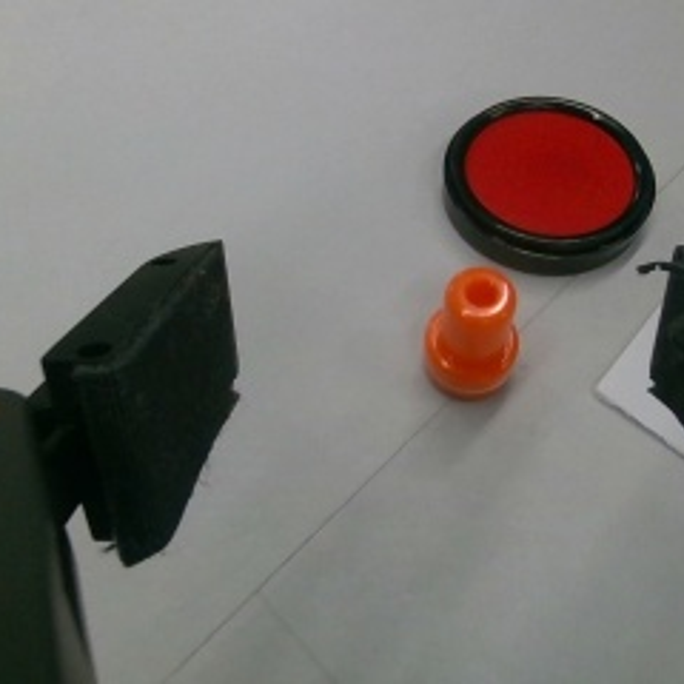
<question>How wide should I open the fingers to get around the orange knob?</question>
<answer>0.024 metres</answer>
